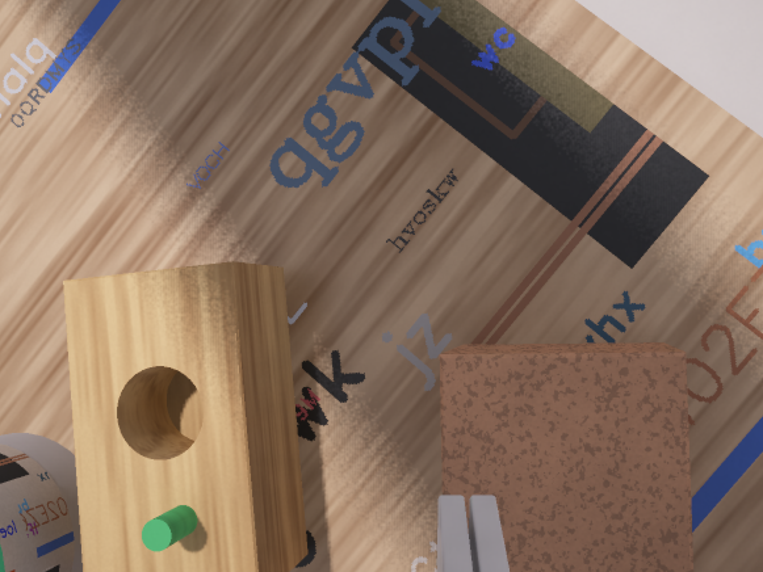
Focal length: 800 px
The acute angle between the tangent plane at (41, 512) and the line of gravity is 0°.
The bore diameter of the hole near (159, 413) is 2.2 cm.
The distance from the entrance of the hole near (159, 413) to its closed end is 2.4 cm.
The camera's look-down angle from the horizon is 77°.
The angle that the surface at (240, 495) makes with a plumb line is 90°.
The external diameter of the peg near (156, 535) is 0.7 cm.
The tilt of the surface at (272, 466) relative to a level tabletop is 90°.
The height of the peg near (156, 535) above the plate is 1.2 cm.
